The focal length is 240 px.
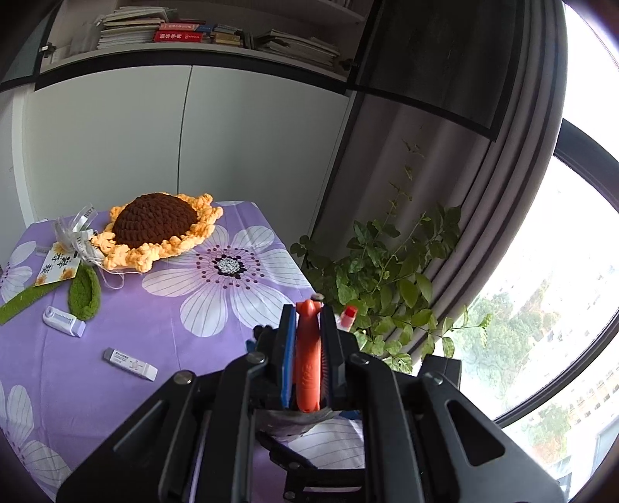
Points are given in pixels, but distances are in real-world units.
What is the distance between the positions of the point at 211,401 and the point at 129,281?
0.954 ft

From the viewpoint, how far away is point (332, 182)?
0.92 metres

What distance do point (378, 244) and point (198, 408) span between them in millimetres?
564

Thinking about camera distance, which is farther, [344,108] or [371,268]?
[344,108]

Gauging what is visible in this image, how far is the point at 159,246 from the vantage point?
247mm

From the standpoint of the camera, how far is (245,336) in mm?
257

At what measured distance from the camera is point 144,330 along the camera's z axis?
214 mm

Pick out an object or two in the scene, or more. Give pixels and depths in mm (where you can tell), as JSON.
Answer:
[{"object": "potted plant", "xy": [387, 279]}, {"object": "green ruler", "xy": [23, 302]}, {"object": "orange utility knife", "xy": [308, 360], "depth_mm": 111}, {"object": "white correction-tape case", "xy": [64, 321]}, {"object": "crocheted sunflower", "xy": [160, 228], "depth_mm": 259}, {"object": "green knitted leaf", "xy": [85, 293]}]

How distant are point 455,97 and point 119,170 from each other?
2.933 feet

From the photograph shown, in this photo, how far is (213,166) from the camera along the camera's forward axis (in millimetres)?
618

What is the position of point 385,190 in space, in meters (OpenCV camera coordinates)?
(0.242, -0.202, 0.723)

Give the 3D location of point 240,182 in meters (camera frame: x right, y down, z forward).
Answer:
(-0.220, -0.221, 0.699)

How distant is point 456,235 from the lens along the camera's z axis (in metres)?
0.56

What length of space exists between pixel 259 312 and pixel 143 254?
0.532 feet

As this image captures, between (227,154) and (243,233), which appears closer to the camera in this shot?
(243,233)

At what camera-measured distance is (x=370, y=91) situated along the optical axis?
603 millimetres

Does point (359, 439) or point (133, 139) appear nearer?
point (359, 439)

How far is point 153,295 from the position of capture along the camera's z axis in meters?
0.26
